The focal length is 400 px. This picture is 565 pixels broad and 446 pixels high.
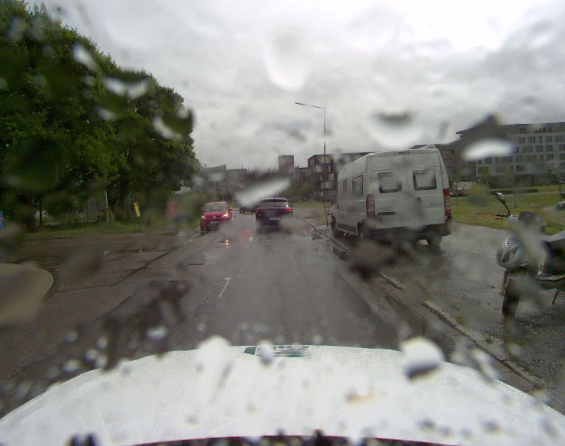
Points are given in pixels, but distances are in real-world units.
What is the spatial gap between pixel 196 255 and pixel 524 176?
1784cm

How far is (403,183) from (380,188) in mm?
591

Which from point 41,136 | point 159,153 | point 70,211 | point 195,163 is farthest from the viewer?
point 70,211

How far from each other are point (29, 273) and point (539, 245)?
10767mm

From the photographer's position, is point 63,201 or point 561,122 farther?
point 63,201

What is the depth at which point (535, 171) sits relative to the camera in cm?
1982

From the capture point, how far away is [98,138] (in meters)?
27.5

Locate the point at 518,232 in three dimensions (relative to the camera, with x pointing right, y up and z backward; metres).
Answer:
(2.71, -0.10, -4.67)

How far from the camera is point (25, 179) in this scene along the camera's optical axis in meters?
22.7

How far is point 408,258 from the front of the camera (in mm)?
9260

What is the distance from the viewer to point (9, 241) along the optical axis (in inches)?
740

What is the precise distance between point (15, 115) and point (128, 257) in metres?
18.5

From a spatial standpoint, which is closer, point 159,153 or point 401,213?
point 401,213

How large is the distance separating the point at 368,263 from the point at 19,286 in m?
7.47

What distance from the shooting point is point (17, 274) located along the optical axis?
9.71 meters

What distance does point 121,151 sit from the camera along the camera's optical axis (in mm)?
34350

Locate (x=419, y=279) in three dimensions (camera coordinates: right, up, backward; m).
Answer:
(2.26, -0.92, -6.74)

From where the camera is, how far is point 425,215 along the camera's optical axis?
9.63 m

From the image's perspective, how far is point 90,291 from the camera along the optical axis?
23.5 feet

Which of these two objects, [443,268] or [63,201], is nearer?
[443,268]

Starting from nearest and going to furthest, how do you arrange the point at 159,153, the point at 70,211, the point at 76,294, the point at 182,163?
the point at 76,294 → the point at 159,153 → the point at 182,163 → the point at 70,211

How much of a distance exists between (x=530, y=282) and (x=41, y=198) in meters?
35.4

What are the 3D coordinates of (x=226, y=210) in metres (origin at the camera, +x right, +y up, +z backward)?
(-3.22, 0.72, -22.18)
